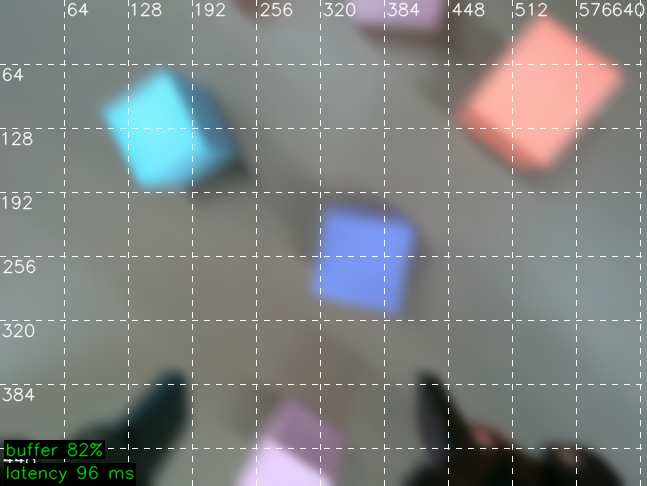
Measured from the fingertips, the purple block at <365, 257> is 122 mm away.
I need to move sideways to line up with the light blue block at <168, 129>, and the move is 101 mm left.
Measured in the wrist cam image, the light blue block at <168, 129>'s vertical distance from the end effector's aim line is 135 mm up.
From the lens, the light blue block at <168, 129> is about 274 mm away.
